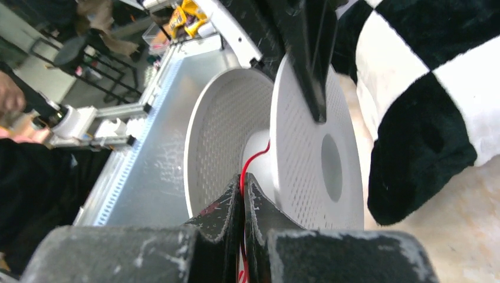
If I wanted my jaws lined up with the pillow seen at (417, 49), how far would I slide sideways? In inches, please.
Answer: right by 8 in
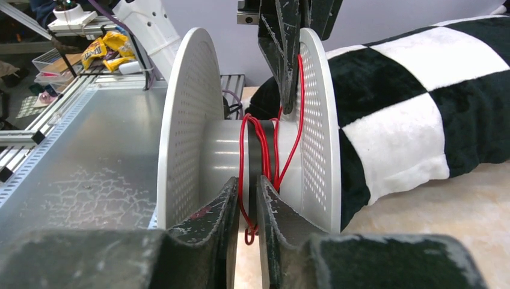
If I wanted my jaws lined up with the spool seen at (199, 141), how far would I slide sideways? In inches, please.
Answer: left by 1 in
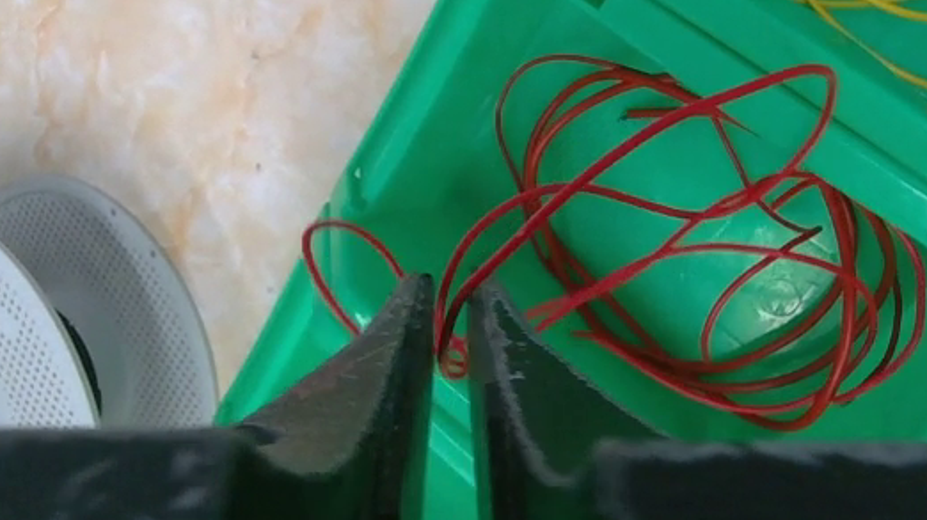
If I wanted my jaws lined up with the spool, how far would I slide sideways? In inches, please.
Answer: left by 7 in
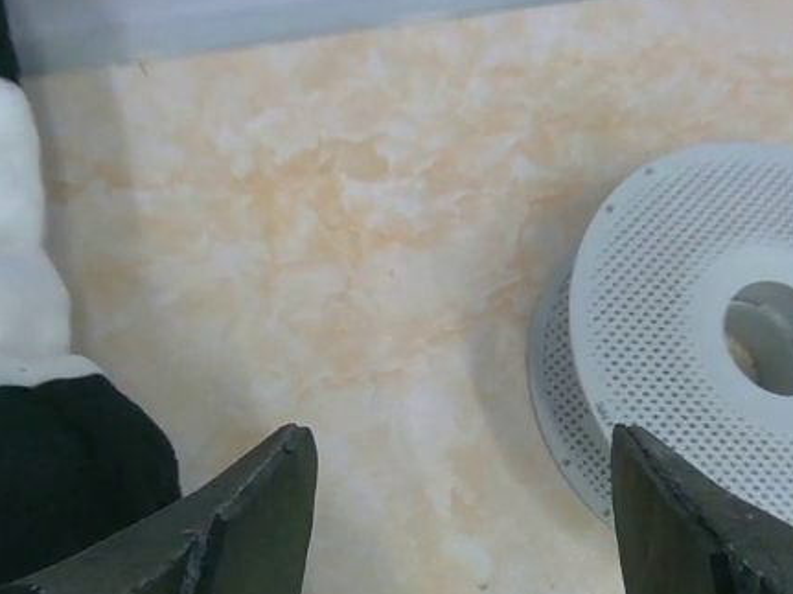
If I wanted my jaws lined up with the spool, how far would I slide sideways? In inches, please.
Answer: right by 5 in
